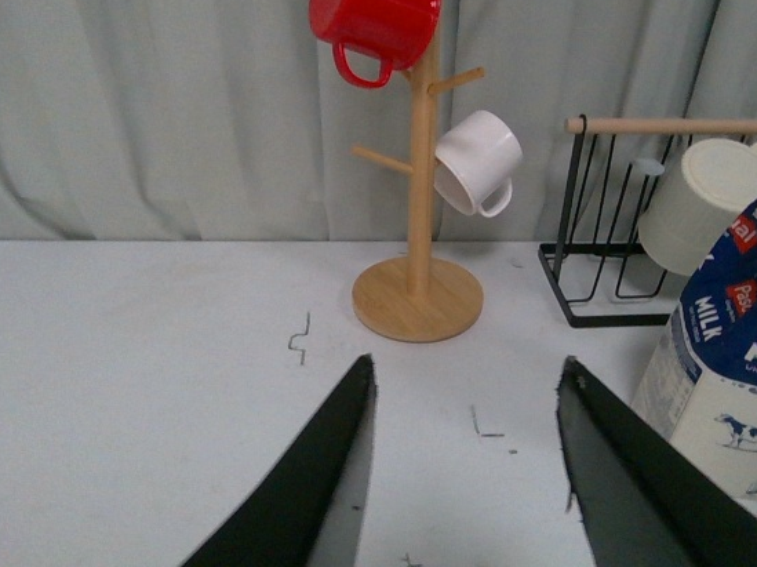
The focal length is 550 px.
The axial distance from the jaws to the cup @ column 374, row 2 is 308 mm.
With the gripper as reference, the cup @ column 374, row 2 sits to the left.
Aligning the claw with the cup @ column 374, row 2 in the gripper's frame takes 29 mm to the left and 27 mm up.
